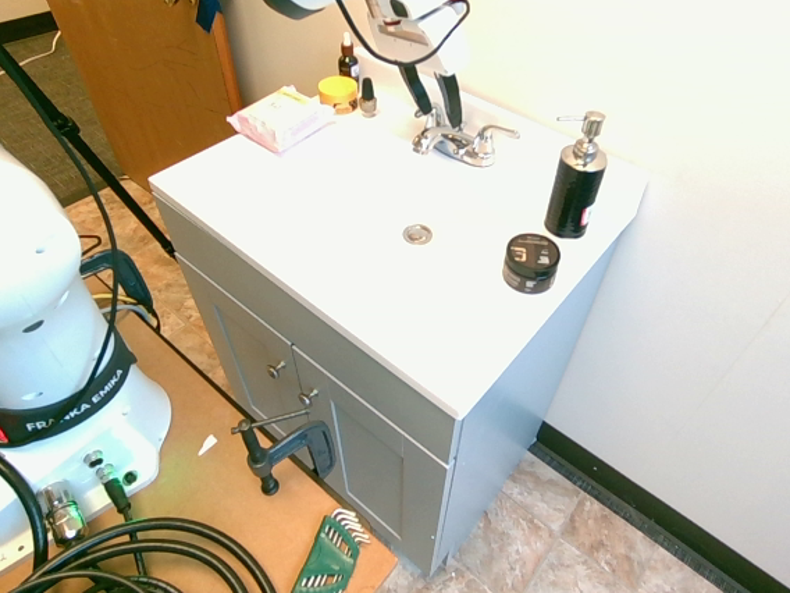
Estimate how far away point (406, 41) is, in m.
0.743
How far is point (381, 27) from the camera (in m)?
0.791
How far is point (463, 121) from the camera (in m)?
0.793
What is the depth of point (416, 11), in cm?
65.5
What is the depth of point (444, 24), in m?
0.668
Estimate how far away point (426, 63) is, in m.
0.732
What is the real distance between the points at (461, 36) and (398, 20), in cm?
9.3
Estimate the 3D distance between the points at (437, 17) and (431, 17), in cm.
0.7
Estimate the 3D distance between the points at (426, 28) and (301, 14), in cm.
14.9
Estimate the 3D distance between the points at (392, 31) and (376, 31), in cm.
5.3
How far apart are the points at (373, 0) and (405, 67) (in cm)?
13.1
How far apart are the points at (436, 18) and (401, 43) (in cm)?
10.9
